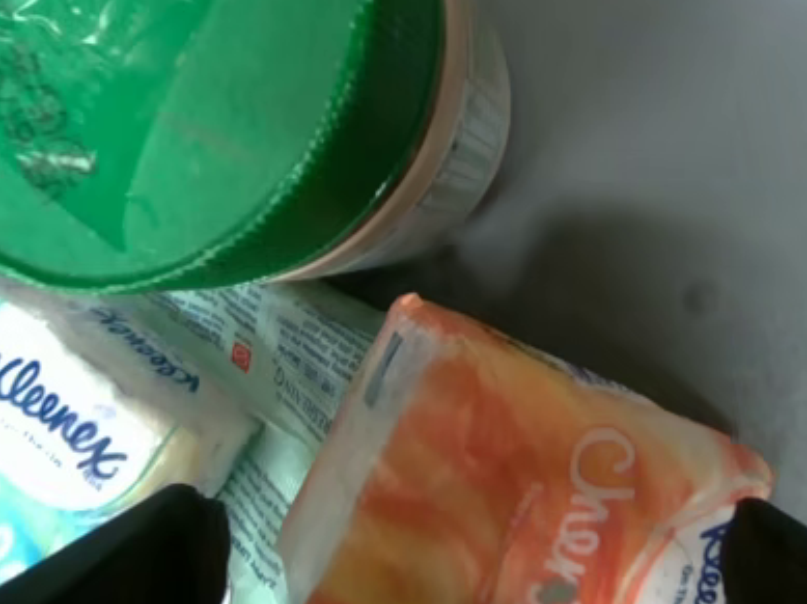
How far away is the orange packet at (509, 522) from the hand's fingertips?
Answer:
0.008 m
